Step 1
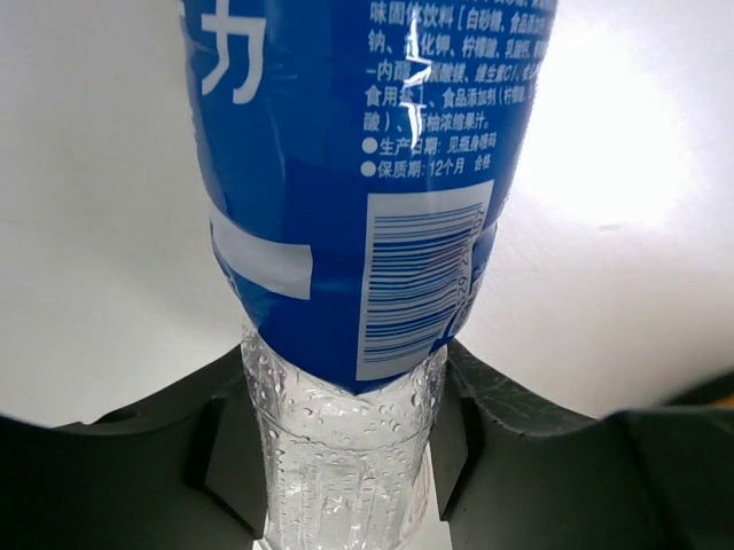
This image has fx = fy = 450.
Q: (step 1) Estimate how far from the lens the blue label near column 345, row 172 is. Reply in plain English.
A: Measured from the camera, the blue label near column 345, row 172 is 5.9 cm away.
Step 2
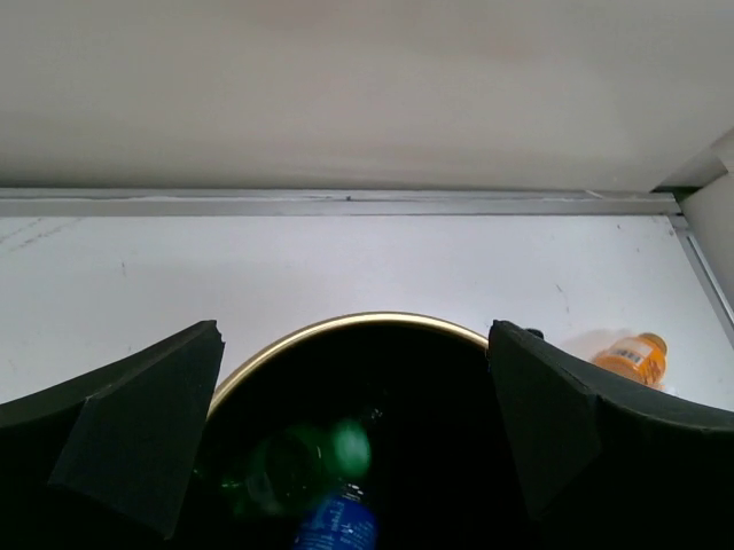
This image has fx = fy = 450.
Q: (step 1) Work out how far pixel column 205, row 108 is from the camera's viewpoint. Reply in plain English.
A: From the lens, pixel column 205, row 108 is about 6.3 cm away.
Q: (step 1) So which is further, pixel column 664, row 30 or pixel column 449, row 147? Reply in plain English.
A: Looking at pixel column 664, row 30 and pixel column 449, row 147, the one further back is pixel column 664, row 30.
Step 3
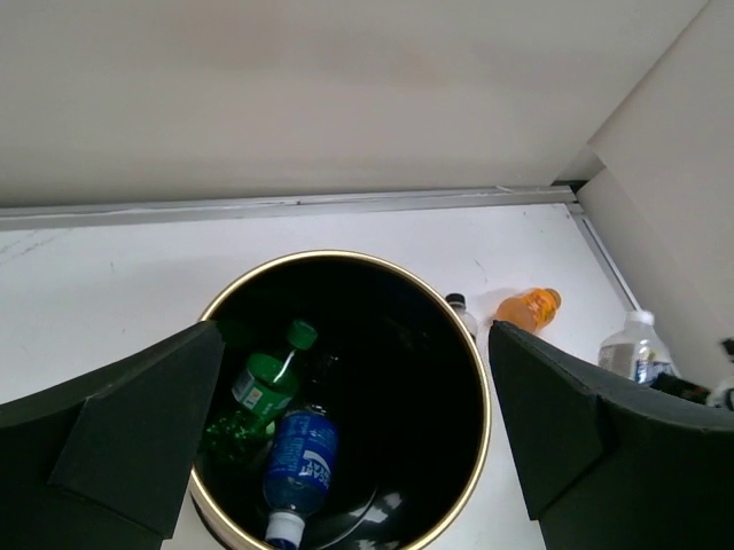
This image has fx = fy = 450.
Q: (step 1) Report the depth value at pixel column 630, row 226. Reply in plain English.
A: Looking through the camera, pixel column 630, row 226 is about 21.4 cm away.
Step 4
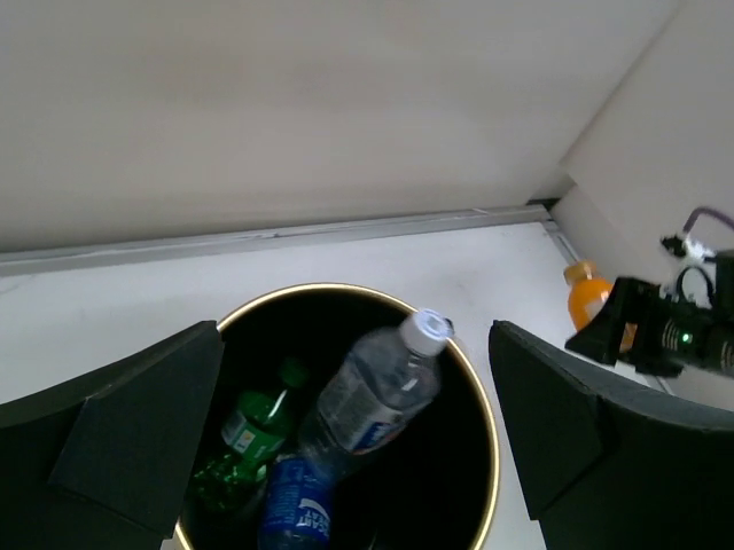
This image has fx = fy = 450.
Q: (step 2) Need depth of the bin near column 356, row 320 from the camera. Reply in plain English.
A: The bin near column 356, row 320 is at a depth of 23.5 cm.
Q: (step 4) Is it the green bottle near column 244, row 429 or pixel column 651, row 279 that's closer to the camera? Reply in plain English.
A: Checking the green bottle near column 244, row 429 against pixel column 651, row 279, the one with less depth is the green bottle near column 244, row 429.
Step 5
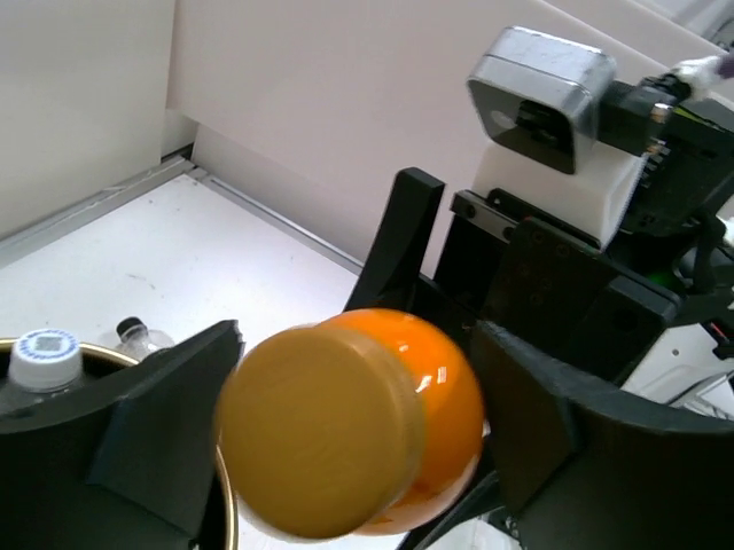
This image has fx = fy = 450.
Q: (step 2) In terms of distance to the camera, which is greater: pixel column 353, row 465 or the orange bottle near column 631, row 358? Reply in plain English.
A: Checking pixel column 353, row 465 against the orange bottle near column 631, row 358, the farther from the camera turns out to be the orange bottle near column 631, row 358.
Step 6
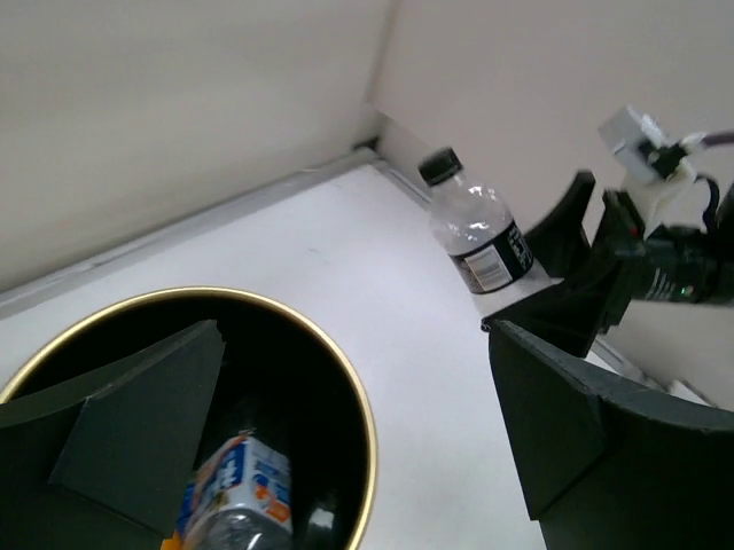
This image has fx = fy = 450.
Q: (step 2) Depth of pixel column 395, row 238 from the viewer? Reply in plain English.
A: The image puts pixel column 395, row 238 at a depth of 57.9 cm.
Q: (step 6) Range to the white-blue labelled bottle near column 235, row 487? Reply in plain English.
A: Looking through the camera, the white-blue labelled bottle near column 235, row 487 is about 31.2 cm away.
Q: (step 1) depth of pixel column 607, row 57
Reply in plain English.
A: Relative to the camera, pixel column 607, row 57 sits at a depth of 18.1 cm.
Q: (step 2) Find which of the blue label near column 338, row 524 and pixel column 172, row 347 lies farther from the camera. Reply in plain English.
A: Of the blue label near column 338, row 524 and pixel column 172, row 347, the one farther from the camera is the blue label near column 338, row 524.
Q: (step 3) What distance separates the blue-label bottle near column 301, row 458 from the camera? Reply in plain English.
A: The z-distance from the camera to the blue-label bottle near column 301, row 458 is 40.5 cm.
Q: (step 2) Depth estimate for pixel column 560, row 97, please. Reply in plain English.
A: From the lens, pixel column 560, row 97 is about 52.6 cm away.
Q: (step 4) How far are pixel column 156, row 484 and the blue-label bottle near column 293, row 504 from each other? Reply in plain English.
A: Pixel column 156, row 484 and the blue-label bottle near column 293, row 504 are 30.5 cm apart.
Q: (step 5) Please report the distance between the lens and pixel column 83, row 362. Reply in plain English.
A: The distance between the lens and pixel column 83, row 362 is 26.9 cm.
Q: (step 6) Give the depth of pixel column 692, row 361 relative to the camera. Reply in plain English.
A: From where the picture was taken, pixel column 692, row 361 is about 75.0 cm away.
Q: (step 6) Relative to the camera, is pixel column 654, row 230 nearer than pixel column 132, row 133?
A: yes
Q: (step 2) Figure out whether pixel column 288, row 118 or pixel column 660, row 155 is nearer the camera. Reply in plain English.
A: Of the two, pixel column 660, row 155 and pixel column 288, row 118, the one nearest the camera is pixel column 288, row 118.
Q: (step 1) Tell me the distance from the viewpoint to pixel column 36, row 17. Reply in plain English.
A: The range from the camera to pixel column 36, row 17 is 17.1 cm.
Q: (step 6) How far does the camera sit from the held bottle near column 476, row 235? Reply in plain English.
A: The distance between the lens and the held bottle near column 476, row 235 is 32.8 cm.
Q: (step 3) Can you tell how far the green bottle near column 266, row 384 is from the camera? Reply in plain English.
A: Looking through the camera, the green bottle near column 266, row 384 is about 43.4 cm away.
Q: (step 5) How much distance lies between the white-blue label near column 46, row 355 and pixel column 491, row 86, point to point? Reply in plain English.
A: The 3D distance between the white-blue label near column 46, row 355 and pixel column 491, row 86 comes to 24.3 cm.
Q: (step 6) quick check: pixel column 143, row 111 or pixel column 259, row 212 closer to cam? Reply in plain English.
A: Between pixel column 259, row 212 and pixel column 143, row 111, the nearer to the camera turns out to be pixel column 143, row 111.
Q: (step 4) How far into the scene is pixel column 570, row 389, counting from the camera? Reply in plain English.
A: Judging by eye, pixel column 570, row 389 is 9.0 cm from the camera.
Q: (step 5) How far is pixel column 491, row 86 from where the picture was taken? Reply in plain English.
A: Pixel column 491, row 86 sits 14.9 cm from the camera.
